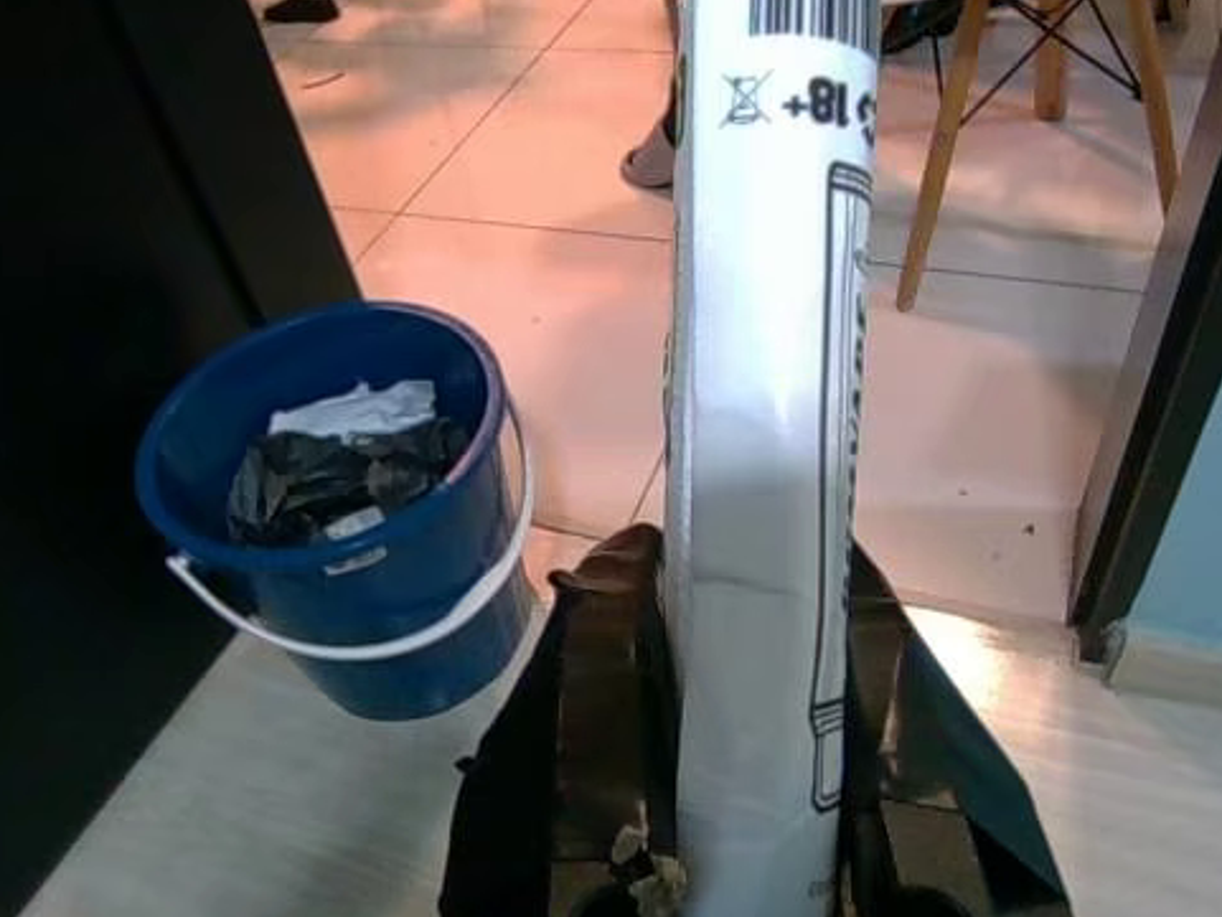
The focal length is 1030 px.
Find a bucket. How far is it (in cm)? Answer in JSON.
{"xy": [400, 618], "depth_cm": 79.1}
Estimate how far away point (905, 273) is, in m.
1.221
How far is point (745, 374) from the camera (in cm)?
6.7
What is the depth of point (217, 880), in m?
0.849
